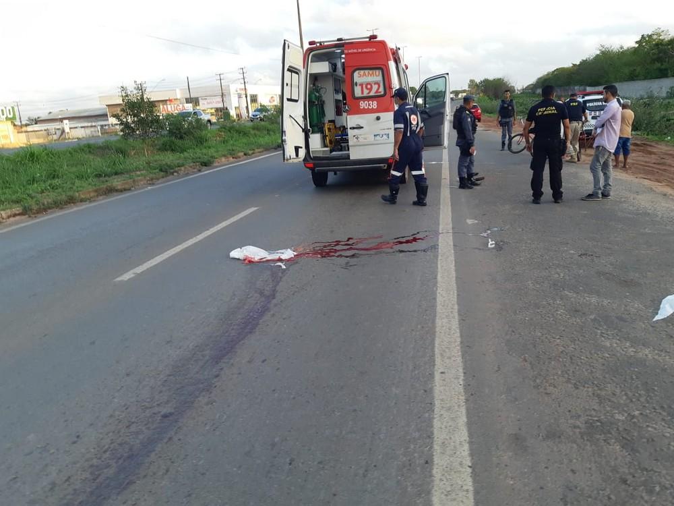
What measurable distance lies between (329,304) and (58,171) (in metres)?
14.3

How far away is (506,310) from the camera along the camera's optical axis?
4.35 meters

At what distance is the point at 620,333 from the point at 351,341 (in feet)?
6.20

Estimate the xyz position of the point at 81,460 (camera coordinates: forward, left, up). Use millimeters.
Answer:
(2783, 1300, -1057)

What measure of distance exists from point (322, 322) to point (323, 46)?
7.79 meters

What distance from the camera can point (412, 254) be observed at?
605cm

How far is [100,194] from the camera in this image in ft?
44.4

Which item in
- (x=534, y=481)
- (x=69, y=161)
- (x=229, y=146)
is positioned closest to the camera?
(x=534, y=481)

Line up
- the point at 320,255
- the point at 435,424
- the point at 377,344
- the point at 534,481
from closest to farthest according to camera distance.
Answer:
the point at 534,481, the point at 435,424, the point at 377,344, the point at 320,255

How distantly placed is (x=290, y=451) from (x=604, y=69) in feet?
204

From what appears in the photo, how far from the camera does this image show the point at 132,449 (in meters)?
2.85

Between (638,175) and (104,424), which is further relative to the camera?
(638,175)

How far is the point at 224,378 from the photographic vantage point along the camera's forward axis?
3.53 metres

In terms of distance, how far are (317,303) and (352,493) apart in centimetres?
243

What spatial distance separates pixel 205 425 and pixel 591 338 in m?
2.63

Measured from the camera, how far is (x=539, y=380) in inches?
129

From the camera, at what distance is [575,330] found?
393 cm

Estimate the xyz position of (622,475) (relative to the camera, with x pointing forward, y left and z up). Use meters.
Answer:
(2.42, -1.27, -0.99)

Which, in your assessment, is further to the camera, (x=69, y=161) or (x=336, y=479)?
(x=69, y=161)

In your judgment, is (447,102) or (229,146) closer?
(447,102)

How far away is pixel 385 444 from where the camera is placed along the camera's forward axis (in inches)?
108

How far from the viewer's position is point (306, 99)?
35.7ft

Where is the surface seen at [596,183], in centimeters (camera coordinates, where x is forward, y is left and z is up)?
(865, -412, 111)
